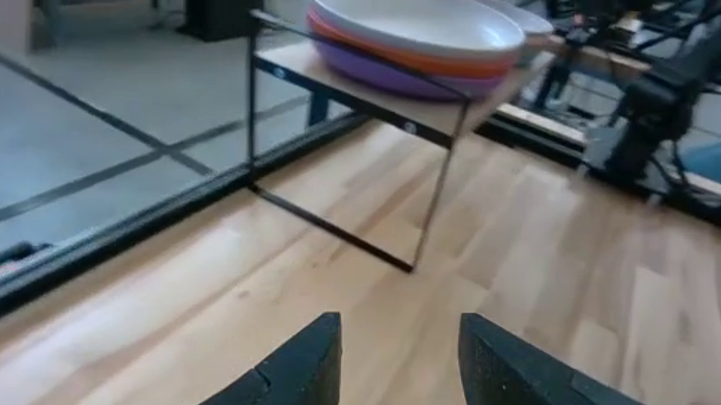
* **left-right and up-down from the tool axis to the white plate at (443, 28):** Right: 0.066 metres, then up: 0.114 metres
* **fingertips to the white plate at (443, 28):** 0.415 metres
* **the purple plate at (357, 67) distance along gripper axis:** 0.299 metres
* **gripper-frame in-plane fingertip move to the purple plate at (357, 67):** Left: 0.018 metres, then up: 0.073 metres
